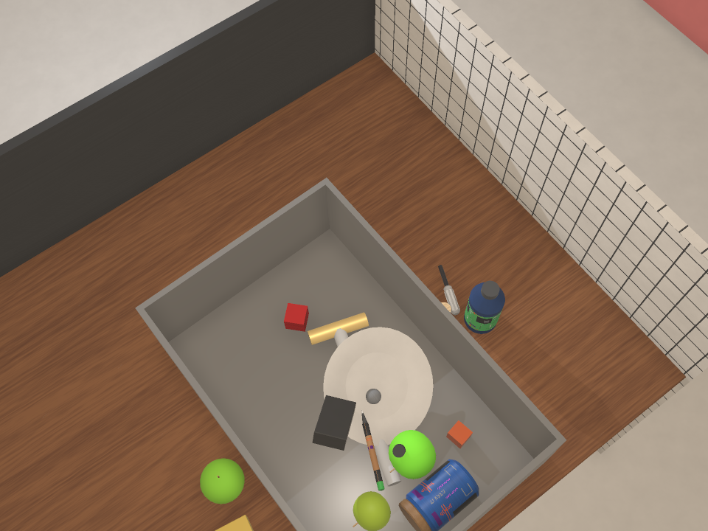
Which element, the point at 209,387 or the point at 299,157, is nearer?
the point at 209,387

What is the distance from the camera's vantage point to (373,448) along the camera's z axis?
1327mm

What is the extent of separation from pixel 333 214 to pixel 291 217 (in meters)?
0.098

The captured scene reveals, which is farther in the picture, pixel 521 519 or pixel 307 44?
pixel 521 519

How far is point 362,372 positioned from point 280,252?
288mm

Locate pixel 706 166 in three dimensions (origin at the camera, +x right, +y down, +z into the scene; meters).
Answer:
(1.031, -0.290, 2.327)

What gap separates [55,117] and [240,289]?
0.443 m

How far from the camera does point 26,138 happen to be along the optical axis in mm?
1312

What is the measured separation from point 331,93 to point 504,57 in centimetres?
46.6

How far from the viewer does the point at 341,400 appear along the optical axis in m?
1.311

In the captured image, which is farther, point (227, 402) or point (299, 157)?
point (299, 157)

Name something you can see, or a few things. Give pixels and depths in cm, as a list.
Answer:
- plate [385, 373]: 138.4 cm

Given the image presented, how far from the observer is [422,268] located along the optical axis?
1526 millimetres

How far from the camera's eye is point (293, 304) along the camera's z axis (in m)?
1.457

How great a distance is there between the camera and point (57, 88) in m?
2.491

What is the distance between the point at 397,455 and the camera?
1.278m

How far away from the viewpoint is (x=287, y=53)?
156.4 centimetres

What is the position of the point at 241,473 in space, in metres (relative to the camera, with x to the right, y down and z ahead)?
(-0.187, 0.345, 1.323)
